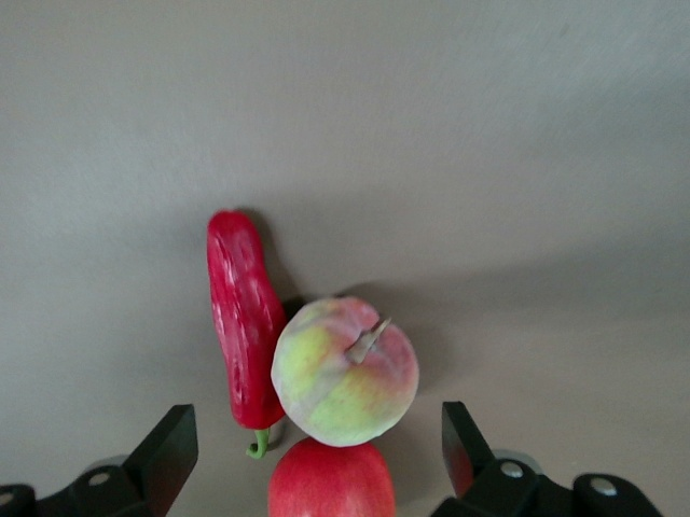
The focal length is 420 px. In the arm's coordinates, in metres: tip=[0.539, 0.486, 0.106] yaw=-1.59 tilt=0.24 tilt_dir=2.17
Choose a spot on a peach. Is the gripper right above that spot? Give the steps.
Peach: at (346, 368)
Spot straight below the gripper: (344, 352)
Gap right in the image ≈ 0.002 m
Gap up in the image ≈ -0.008 m
Image right, in the arm's axes = (cos(yaw), sin(yaw)) = (cos(-1.59), sin(-1.59)) = (-0.019, -1.000)
Image up, in the arm's axes = (-sin(yaw), cos(yaw)) = (1.000, -0.019)
Move = gap right * image right + gap up * image up = 0.002 * (-0.019, -1.000) + (-0.008) * (1.000, -0.019) = (-0.008, -0.002) m
New position = tip + move = (0.539, 0.486) + (-0.008, -0.002) = (0.531, 0.484) m
Length of the move = sqrt((-0.008)^2 + (-0.002)^2) = 0.008 m
Lined up (within 0.02 m)? 0.008 < 0.02, so yes
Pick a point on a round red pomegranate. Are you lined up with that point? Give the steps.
Round red pomegranate: at (319, 479)
Spot straight below the gripper: (344, 352)
Gap right in the image ≈ -0.016 m
Gap up in the image ≈ -0.084 m
Image right, in the arm's axes = (cos(yaw), sin(yaw)) = (cos(-1.59), sin(-1.59)) = (-0.019, -1.000)
Image up, in the arm's axes = (-sin(yaw), cos(yaw)) = (1.000, -0.019)
Move = gap right * image right + gap up * image up = -0.016 * (-0.019, -1.000) + (-0.084) * (1.000, -0.019) = (-0.084, 0.018) m
New position = tip + move = (0.539, 0.486) + (-0.084, 0.018) = (0.455, 0.504) m
Length of the move = sqrt((-0.084)^2 + 0.018^2) = 0.086 m
Lined up (within 0.02 m)? 0.086 >= 0.02, so no
